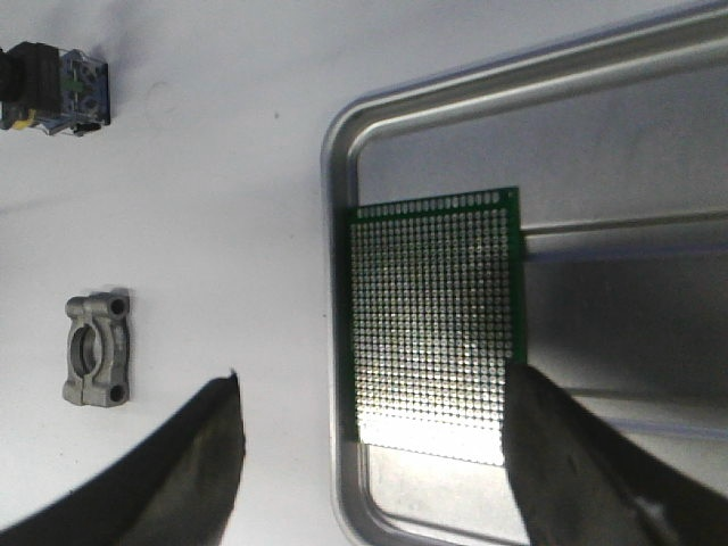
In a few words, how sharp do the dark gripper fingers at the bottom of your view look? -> Blurry and out of focus
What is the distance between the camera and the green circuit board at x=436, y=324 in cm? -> 17.3 cm
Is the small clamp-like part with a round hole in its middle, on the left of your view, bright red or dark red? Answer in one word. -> Grey
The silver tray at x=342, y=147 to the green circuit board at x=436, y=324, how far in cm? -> 6.8 cm
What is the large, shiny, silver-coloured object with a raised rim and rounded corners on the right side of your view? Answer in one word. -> Tray
